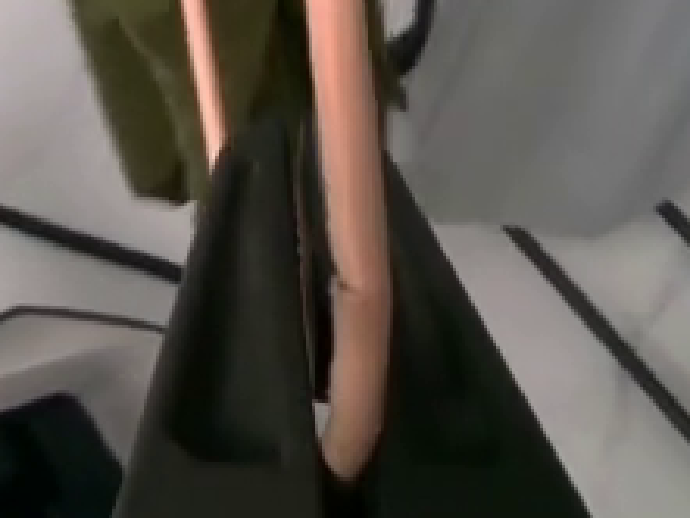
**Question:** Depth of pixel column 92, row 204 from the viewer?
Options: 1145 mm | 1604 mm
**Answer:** 1145 mm

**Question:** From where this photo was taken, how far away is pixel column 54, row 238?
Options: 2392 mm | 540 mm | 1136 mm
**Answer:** 1136 mm

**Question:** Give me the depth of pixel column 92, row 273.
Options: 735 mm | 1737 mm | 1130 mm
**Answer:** 1130 mm

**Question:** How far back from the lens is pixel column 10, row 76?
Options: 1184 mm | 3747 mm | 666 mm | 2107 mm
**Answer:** 1184 mm

